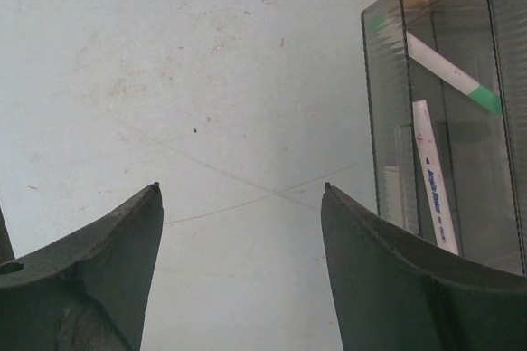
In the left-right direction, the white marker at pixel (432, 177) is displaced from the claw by 14 cm right.
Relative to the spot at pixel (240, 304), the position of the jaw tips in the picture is higher.
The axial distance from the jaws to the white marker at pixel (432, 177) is 8 cm.
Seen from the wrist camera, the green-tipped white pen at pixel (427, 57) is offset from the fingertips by 13 cm right.
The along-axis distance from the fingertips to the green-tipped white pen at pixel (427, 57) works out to 14 cm.
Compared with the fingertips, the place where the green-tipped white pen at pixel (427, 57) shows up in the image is higher.
